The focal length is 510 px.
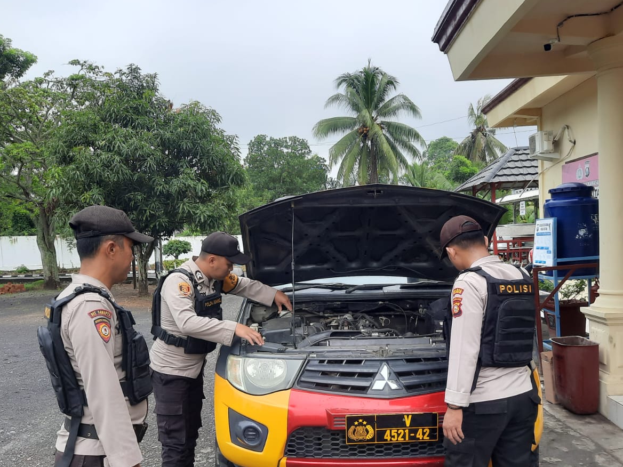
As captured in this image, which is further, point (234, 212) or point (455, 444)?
point (234, 212)

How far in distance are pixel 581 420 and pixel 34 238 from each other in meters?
27.6

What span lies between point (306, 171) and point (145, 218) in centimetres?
2933

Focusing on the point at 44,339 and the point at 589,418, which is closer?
the point at 44,339

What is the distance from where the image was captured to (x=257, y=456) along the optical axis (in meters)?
2.41

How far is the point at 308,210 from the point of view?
11.6 feet

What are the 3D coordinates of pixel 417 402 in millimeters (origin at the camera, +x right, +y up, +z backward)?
(504, -806, -2389)

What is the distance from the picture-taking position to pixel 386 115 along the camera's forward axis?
24.9 metres

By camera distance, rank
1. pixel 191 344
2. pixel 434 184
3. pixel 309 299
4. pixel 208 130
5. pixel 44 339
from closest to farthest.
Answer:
1. pixel 44 339
2. pixel 191 344
3. pixel 309 299
4. pixel 208 130
5. pixel 434 184

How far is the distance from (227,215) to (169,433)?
1032 centimetres

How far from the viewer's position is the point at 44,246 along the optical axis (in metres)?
17.9

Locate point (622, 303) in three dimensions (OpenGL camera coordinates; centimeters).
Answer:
(262, -59, -426)

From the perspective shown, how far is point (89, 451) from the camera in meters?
1.69

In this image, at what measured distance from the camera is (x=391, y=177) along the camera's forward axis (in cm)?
2495

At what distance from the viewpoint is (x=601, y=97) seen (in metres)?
4.45

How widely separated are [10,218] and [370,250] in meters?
29.4

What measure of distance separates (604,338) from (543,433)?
1043 mm

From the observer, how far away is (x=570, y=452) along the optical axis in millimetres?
3469

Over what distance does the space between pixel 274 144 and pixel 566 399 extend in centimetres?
3967

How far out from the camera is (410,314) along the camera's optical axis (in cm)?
376

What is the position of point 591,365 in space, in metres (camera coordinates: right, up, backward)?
(2.32, -1.09, -4.15)

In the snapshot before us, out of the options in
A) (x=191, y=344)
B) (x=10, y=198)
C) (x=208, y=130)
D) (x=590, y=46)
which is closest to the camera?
(x=191, y=344)
